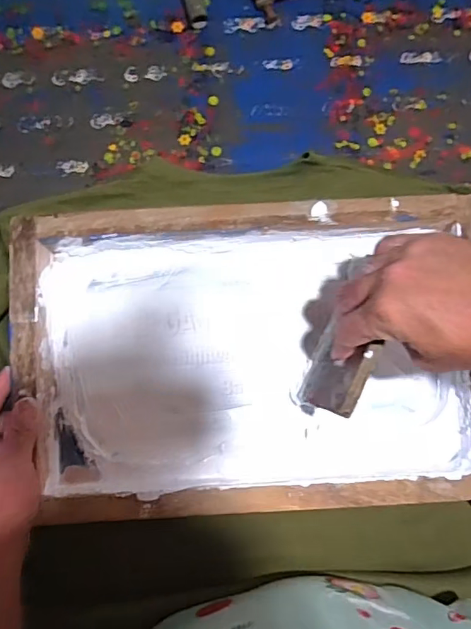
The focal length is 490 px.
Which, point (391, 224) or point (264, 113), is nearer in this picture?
point (391, 224)

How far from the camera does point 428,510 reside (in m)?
0.46

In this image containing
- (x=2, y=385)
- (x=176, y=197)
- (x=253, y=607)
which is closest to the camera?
(x=253, y=607)

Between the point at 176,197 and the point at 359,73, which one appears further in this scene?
the point at 359,73

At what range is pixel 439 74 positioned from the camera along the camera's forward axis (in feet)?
1.78

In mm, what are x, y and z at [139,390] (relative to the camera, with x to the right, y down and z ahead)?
(-91, 72, 459)

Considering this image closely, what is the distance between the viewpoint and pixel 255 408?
462 millimetres

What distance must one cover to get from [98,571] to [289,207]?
1.328ft

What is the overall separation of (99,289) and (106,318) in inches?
1.17

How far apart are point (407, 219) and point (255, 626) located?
14.14 inches

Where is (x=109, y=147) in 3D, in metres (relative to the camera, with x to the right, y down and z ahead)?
(-0.131, -0.173, 0.522)

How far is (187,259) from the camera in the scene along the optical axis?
49.2cm

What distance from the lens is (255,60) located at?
542mm

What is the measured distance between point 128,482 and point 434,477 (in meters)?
0.27

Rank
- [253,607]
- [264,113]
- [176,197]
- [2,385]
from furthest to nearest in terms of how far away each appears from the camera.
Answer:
[264,113], [176,197], [2,385], [253,607]

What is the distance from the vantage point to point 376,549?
0.43m

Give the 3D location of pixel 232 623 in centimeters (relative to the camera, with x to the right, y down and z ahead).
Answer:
(-0.2, 22.9, 34.9)

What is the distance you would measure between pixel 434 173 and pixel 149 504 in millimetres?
438

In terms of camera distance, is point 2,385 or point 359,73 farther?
point 359,73

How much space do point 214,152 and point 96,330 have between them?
0.22m

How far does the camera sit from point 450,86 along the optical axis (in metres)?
0.54

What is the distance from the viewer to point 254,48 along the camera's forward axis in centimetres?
54.5

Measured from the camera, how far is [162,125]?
0.53 m
